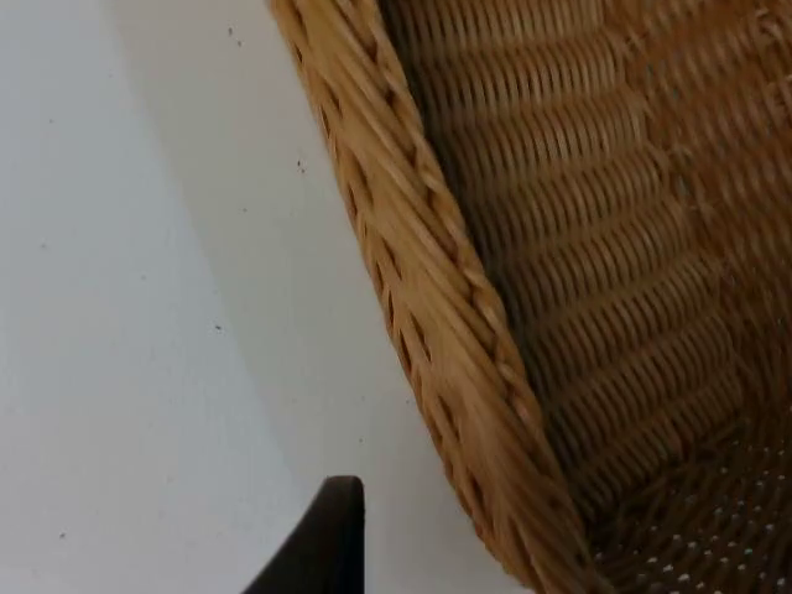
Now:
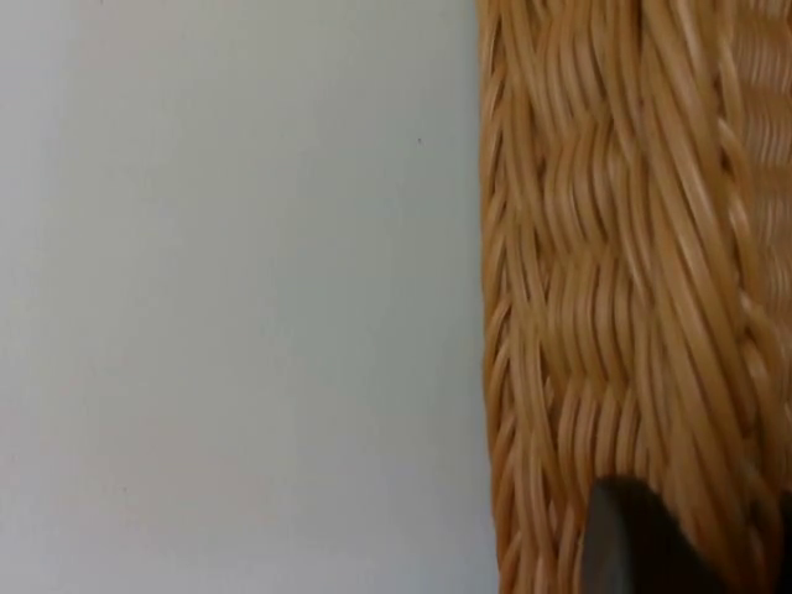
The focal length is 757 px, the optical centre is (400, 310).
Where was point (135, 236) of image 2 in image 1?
out of view
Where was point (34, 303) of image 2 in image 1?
out of view
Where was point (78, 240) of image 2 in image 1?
out of view
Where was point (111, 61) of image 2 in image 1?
out of view
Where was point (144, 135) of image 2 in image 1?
out of view
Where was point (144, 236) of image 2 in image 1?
out of view
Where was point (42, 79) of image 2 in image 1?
out of view
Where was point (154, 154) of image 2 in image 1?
out of view
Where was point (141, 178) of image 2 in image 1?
out of view
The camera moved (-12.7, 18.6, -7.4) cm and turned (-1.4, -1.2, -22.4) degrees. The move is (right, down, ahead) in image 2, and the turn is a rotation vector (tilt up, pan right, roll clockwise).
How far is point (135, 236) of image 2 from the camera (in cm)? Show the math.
Match in image 1: out of view, so can't triangulate
Depth ≈ 19.8 cm
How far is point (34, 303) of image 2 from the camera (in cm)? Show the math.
Match in image 1: out of view, so can't triangulate
Depth ≈ 18.6 cm
